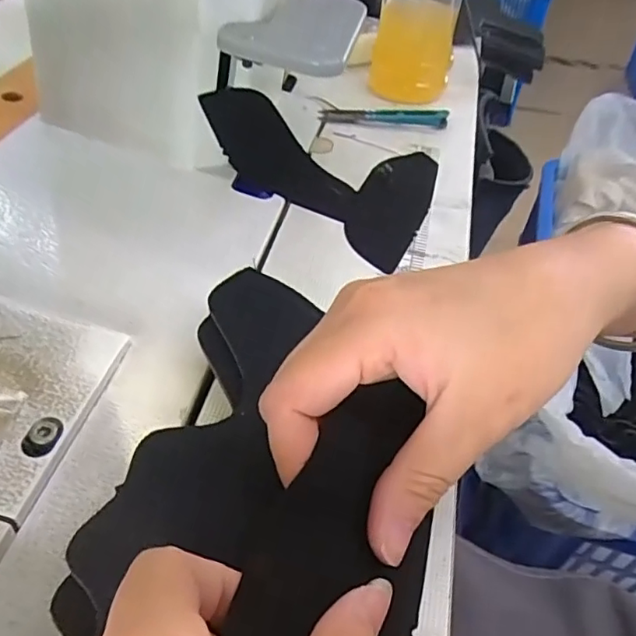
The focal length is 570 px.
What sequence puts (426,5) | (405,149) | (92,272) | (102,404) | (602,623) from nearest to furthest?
1. (102,404)
2. (92,272)
3. (602,623)
4. (405,149)
5. (426,5)

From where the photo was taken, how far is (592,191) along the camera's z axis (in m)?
0.763

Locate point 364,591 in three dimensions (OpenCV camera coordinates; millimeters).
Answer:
(13, 77, 158)

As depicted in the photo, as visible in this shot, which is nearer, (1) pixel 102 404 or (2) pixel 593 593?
(1) pixel 102 404

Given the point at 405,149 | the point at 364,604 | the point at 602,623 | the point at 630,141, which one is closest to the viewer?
the point at 364,604

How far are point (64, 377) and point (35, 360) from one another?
0.62 inches

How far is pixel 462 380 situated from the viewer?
0.559 feet

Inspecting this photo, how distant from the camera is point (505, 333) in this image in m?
0.169

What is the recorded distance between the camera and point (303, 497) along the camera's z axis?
18.5 centimetres

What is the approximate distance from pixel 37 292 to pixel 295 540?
0.185 m

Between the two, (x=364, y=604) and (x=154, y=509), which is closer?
(x=364, y=604)

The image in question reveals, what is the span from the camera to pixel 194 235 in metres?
0.339

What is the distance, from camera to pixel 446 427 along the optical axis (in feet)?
0.564

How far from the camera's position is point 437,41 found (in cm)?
50.0

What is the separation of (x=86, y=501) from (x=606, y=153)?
2.749ft

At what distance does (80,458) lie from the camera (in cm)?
22.6

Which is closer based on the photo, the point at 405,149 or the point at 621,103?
the point at 405,149

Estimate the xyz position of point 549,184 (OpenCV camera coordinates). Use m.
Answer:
(0.333, -0.190, 0.848)

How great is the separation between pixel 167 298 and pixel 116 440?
9.1 centimetres

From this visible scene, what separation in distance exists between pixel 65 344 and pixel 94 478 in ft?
0.213

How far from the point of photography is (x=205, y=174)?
0.382 meters

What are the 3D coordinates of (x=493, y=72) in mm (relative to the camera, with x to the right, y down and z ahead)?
(233, -326, 792)

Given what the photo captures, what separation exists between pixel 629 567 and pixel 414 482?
1.348 feet
